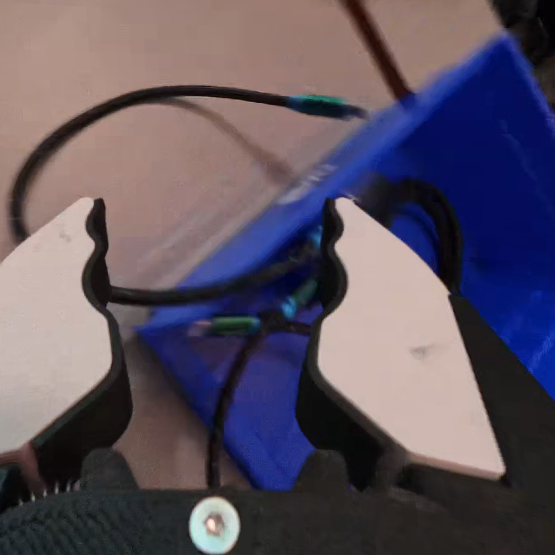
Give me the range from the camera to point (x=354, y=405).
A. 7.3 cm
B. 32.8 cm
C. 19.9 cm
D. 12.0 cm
A
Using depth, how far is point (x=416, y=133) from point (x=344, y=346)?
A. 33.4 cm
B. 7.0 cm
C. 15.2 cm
A
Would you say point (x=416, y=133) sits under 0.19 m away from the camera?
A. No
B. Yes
A
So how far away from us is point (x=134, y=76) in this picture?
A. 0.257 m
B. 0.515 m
A
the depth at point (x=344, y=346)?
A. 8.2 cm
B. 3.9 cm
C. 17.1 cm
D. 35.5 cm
A
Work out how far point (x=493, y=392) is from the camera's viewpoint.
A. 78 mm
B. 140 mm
A
